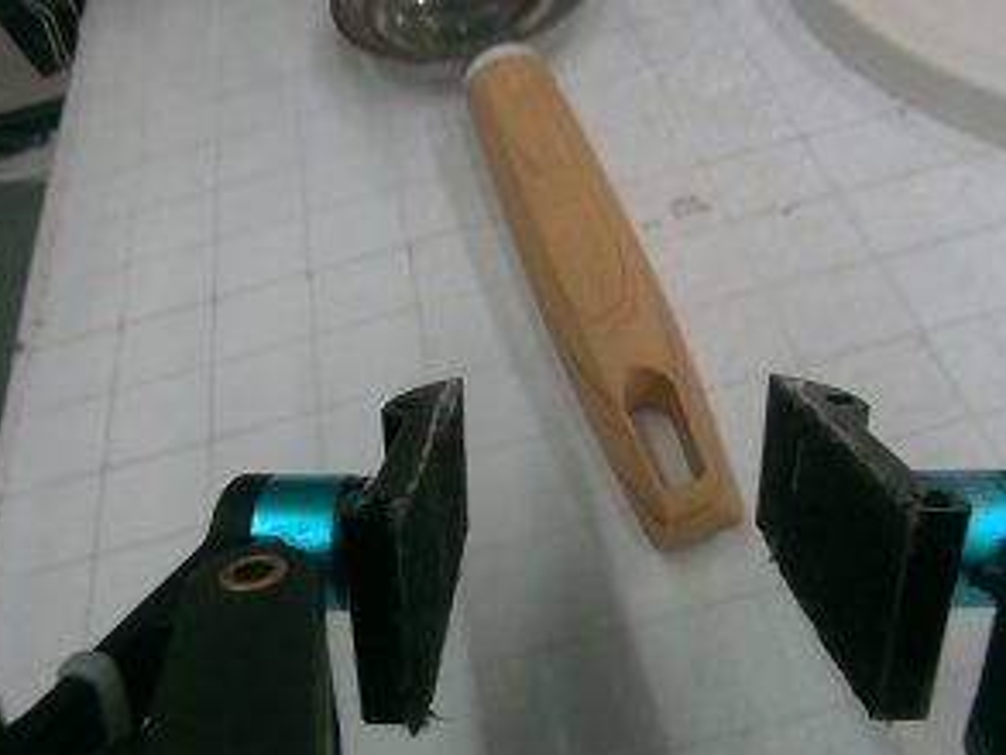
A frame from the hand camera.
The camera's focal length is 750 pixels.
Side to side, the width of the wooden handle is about 2.1 cm.
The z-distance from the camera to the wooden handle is 13.6 cm.
